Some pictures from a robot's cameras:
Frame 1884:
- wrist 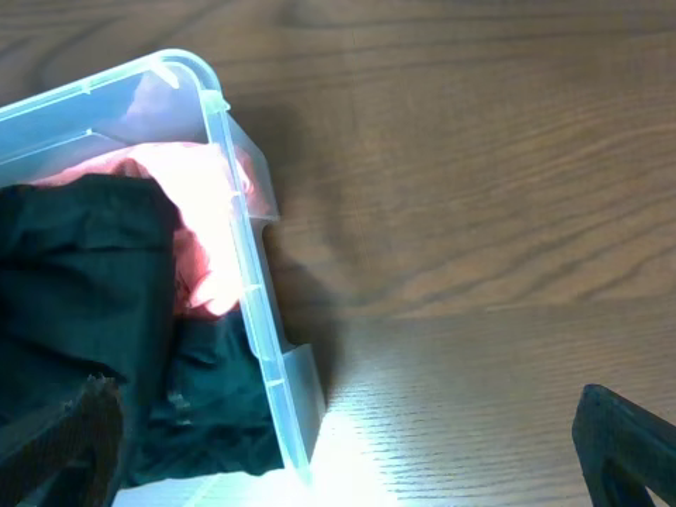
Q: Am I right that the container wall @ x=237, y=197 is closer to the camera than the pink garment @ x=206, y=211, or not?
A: yes
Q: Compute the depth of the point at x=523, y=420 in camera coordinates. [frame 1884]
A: 0.34 metres
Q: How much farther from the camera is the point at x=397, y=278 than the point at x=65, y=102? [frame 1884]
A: 0.10 metres
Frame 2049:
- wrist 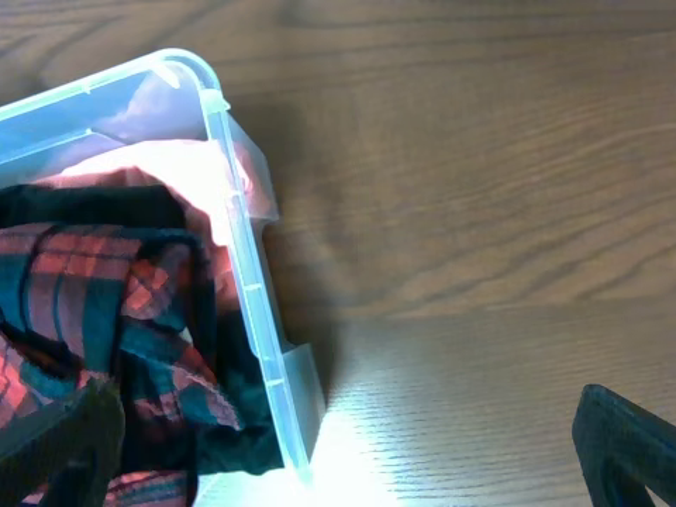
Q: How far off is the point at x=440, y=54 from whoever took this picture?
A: 0.36 metres
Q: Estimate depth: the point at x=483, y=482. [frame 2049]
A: 0.35 metres
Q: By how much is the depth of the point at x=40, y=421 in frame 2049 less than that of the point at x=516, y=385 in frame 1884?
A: 0.27 metres
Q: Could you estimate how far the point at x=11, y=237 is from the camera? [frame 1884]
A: 0.29 metres
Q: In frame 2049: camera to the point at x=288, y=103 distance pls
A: 0.38 metres
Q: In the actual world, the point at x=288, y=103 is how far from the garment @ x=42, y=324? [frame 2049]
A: 0.24 metres
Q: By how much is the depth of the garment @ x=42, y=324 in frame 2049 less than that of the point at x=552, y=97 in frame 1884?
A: 0.11 metres
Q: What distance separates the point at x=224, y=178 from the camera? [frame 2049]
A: 0.25 metres
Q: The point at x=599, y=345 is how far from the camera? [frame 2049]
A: 0.33 metres
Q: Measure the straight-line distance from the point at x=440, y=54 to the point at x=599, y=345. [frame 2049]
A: 0.25 metres
